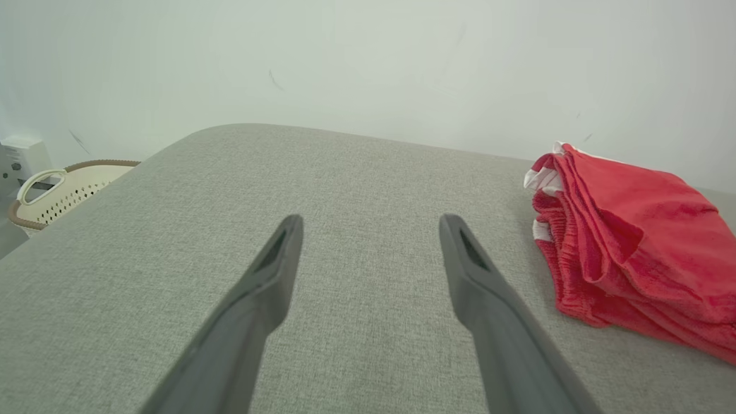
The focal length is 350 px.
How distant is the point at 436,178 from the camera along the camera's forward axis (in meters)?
0.34

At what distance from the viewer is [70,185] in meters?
0.66

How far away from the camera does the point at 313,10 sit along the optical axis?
0.51 meters

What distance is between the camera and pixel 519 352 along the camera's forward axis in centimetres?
6.5

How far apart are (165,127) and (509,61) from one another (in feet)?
2.04

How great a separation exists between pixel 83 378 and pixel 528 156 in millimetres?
619

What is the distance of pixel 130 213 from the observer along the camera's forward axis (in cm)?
27.3

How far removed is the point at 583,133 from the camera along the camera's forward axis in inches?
22.06

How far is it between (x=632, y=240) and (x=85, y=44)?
0.83 meters

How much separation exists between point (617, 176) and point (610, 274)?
0.322ft

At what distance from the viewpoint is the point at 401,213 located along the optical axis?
11.18 inches

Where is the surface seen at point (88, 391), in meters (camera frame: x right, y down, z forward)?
(-0.133, 0.088, 0.161)

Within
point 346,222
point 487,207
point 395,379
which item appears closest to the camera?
point 395,379

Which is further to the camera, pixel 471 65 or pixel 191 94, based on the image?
pixel 191 94

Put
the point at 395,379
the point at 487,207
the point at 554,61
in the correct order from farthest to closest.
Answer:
the point at 554,61 > the point at 487,207 > the point at 395,379

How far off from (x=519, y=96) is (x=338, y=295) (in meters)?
0.48

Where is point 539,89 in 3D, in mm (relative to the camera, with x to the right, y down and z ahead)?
(271, -186, 533)

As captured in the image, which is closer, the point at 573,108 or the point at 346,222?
the point at 346,222

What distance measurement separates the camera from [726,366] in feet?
0.64

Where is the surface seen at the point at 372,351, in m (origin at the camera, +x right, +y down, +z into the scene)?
(0.003, 0.077, 0.187)

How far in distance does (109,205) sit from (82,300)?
4.46 inches

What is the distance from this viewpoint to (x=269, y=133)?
42.6 cm

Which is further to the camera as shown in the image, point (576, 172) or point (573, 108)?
point (573, 108)
